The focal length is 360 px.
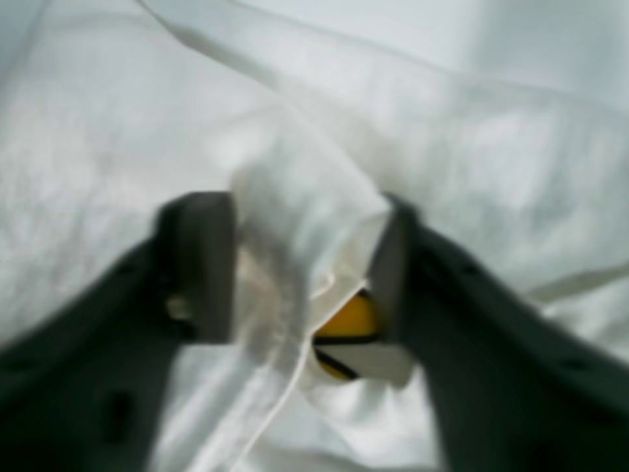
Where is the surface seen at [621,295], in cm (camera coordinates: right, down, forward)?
(10.3, 2.0, 12.4)

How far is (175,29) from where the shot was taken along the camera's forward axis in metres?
0.179

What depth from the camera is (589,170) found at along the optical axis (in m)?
0.129

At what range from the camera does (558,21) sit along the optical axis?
0.132m

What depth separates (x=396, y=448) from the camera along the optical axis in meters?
0.138

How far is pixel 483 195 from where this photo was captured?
5.40 inches

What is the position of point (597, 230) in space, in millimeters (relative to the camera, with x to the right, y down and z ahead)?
(96, -2, 126)

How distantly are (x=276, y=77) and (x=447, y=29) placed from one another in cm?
7.3

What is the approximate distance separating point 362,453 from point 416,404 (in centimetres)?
3.0

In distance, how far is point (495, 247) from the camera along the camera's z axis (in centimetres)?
13.0

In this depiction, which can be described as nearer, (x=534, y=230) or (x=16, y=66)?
(x=534, y=230)

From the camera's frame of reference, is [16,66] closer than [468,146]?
No

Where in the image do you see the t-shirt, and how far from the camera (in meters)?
[467, 164], 0.140 meters

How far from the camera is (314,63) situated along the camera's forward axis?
158mm

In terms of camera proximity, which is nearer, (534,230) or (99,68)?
(534,230)

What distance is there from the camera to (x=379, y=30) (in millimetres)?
150

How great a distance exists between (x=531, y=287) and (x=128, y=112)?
0.629 feet

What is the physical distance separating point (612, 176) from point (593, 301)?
0.043 metres
